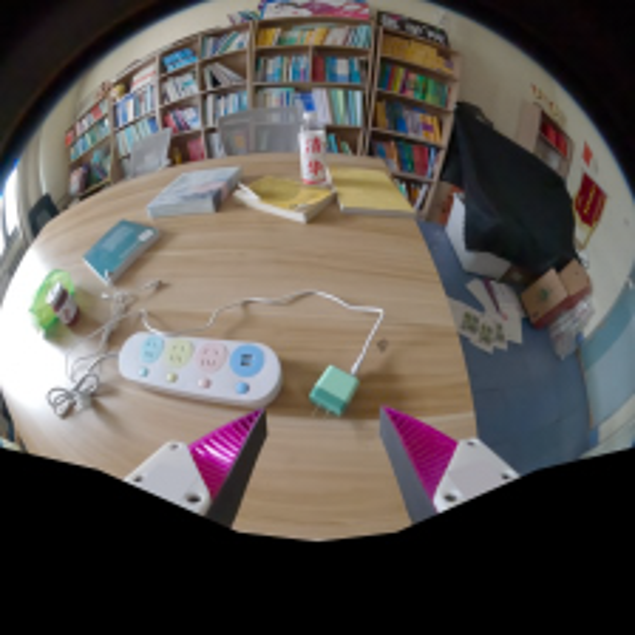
<question>Pixel [474, 457] vs pixel [208, 403], which is nearer the lens? Return JSON.</question>
<answer>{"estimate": "pixel [474, 457]"}</answer>
<question>Compared with pixel [157, 401], is pixel [239, 231] closer to the camera? Return JSON.</question>
<answer>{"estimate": false}</answer>
<question>Estimate how far from the lens pixel [180, 392] is. (Unit: millimetres) Return JSON.</question>
<answer>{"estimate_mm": 245}</answer>
<question>Depth of pixel [341, 233] from the viewer, in millimetres? Return JSON.</question>
<answer>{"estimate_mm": 467}</answer>
<question>Compute the depth of pixel [443, 174] in camera coordinates. (Unit: millimetres) Return JSON.</question>
<answer>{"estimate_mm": 1512}</answer>
<question>How far do you reckon pixel [341, 233] is from pixel [443, 174], in millimetres? Return JSON.</question>
<answer>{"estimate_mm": 1697}</answer>
